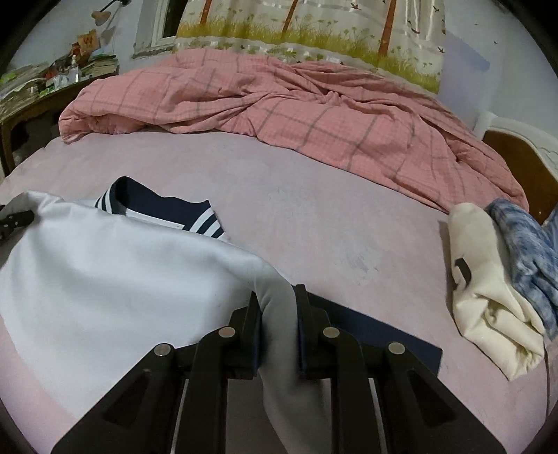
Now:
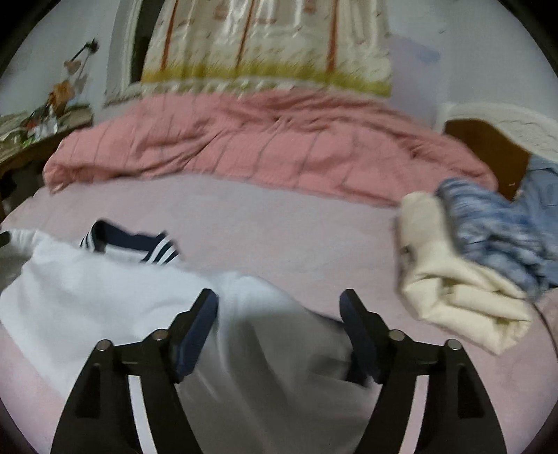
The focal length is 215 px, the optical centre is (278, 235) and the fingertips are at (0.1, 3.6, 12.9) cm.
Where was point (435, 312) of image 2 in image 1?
[477, 331]
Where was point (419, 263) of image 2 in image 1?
[477, 282]
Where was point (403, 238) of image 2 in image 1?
[457, 249]
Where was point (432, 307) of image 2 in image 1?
[476, 326]
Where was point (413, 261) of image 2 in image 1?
[472, 278]
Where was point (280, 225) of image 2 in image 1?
[337, 210]
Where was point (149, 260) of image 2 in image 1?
[187, 233]
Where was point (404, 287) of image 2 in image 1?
[458, 303]
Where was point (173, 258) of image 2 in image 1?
[218, 235]
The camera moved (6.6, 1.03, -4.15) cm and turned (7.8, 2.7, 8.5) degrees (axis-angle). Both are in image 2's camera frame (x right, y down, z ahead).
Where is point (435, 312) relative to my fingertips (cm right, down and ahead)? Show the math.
Same point in image 1: (477, 331)
Lens distortion: too large to triangulate
Depth ≈ 19.6 cm
Right of the camera ≈ 19.0 cm
Down from the camera ≈ 9.3 cm
From the fingertips = (right, down, depth) - fingertips = (19.0, 9.3, 19.6) - (0.1, 3.6, 12.9) = (18.9, 5.7, 6.7) cm
Would the fingertips close on that exact spot? no
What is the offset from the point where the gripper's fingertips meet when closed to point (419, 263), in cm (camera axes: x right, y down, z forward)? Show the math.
Same point in image 1: (477, 282)
Lens distortion: too large to triangulate
Depth ≈ 21.4 cm
Right of the camera ≈ 16.8 cm
Down from the camera ≈ 3.3 cm
From the fingertips = (right, down, depth) - fingertips = (16.8, 3.3, 21.4) - (0.1, 3.6, 12.9) = (16.7, -0.3, 8.5) cm
Would the fingertips close on that exact spot? no
